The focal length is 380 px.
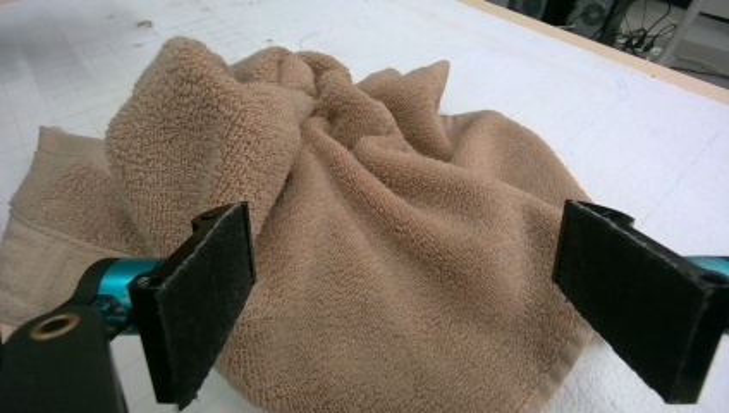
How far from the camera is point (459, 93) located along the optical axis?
0.33 m

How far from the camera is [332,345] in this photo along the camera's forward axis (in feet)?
0.50

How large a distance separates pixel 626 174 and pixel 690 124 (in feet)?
0.33

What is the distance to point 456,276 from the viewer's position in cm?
16.4

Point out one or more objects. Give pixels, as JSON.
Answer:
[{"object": "crumpled beige towel", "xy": [360, 214]}]

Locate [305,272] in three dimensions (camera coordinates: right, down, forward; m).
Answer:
(-0.025, 0.028, 0.159)

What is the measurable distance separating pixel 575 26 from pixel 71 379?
183.0 centimetres

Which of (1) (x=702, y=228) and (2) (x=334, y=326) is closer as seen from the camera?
(2) (x=334, y=326)

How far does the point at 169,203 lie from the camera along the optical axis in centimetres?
14.8

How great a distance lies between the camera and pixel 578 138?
285mm

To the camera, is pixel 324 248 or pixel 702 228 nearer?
pixel 324 248

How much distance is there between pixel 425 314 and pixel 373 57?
0.28 metres

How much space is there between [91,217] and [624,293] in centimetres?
23.9

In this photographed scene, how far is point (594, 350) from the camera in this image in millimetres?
173

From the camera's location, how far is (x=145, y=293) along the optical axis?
6.1 cm

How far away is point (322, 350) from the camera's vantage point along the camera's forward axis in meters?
0.15

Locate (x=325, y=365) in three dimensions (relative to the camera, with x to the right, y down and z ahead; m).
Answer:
(-0.015, 0.064, 0.150)
